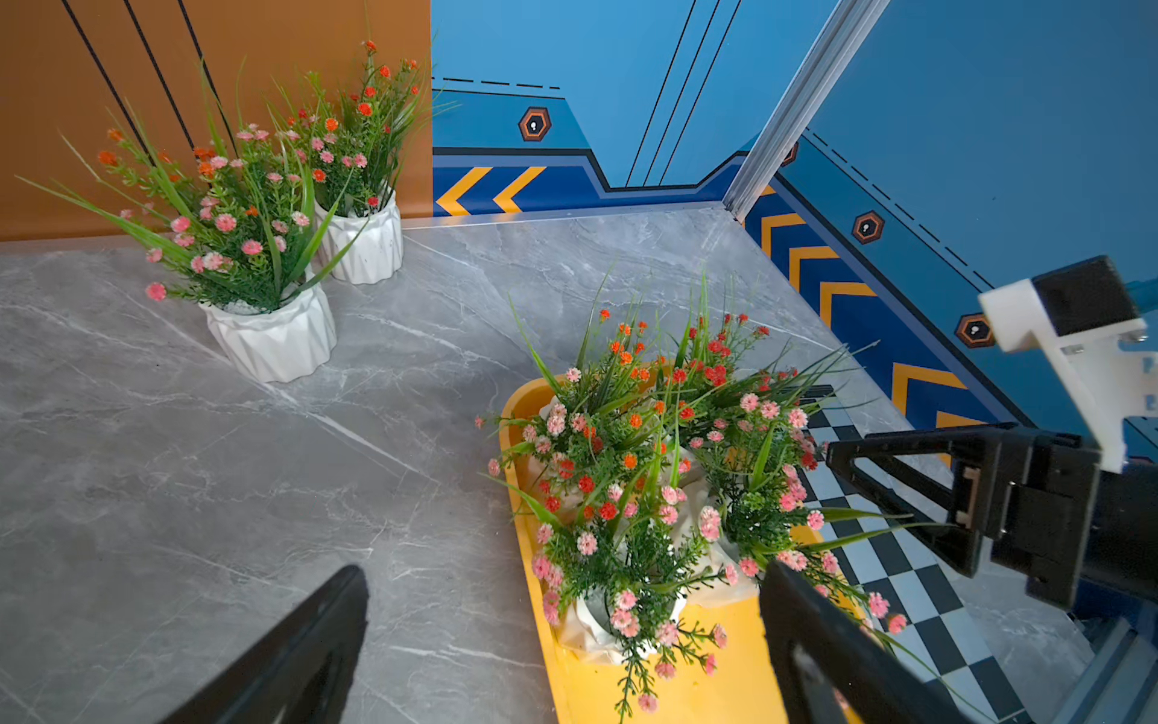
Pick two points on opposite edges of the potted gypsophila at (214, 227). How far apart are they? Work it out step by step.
Actual span ≈ 13.8 cm
Opposite edges: (149, 297), (288, 148)
Apparent span = √((288 − 149)² + (297 − 148)²) = 204 px
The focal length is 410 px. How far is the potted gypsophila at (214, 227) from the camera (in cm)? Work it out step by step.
Distance from the camera = focal length × actual span / apparent span = 410 × 13.8 / 204 = 27.7 cm
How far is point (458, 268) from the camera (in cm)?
51.5
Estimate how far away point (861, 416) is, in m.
0.547
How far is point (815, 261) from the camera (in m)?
0.720
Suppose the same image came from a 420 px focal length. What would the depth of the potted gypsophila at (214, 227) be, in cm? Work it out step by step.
Distance from the camera = focal length × actual span / apparent span = 420 × 13.8 / 204 = 28.4 cm
